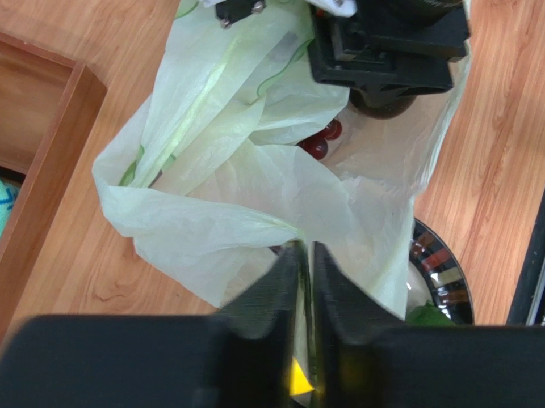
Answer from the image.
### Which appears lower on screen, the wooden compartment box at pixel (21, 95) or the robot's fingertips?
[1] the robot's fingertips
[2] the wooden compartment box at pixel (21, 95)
1

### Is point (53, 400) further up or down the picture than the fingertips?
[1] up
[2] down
2

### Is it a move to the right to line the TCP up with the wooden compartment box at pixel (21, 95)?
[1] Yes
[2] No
2

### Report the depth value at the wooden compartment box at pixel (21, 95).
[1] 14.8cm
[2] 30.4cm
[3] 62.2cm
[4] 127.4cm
2

